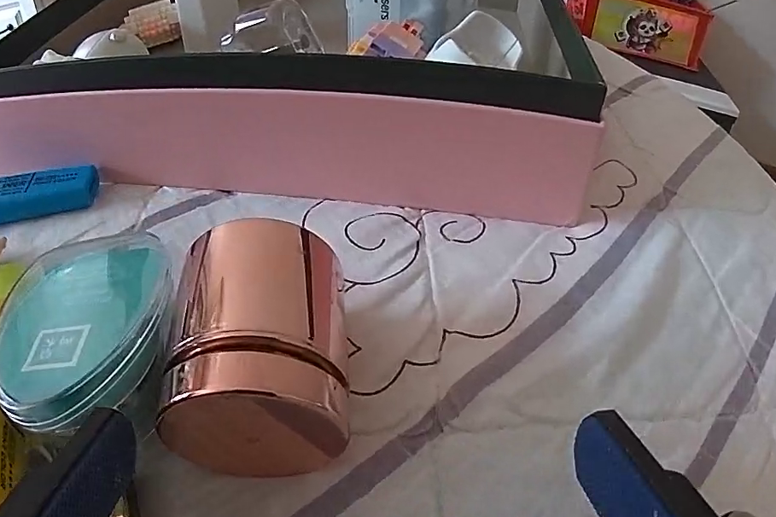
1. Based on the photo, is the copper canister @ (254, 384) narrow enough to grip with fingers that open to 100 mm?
Yes
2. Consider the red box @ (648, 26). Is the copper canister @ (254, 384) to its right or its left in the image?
Left
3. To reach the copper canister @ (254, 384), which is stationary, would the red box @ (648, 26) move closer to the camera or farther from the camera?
Closer
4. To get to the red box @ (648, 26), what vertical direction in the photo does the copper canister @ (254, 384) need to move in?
Up
